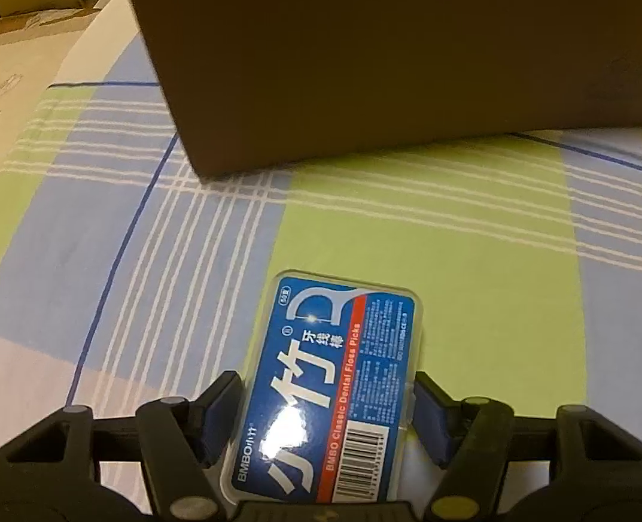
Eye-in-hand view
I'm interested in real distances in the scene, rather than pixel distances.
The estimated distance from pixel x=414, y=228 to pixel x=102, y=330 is 150 mm.
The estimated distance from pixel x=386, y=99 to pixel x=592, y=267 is 130 mm.
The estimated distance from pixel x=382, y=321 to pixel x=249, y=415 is 52 mm.
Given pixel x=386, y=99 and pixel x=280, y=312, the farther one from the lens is pixel x=386, y=99.
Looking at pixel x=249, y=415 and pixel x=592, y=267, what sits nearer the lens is pixel x=249, y=415.
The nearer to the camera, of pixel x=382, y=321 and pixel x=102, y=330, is pixel x=382, y=321.
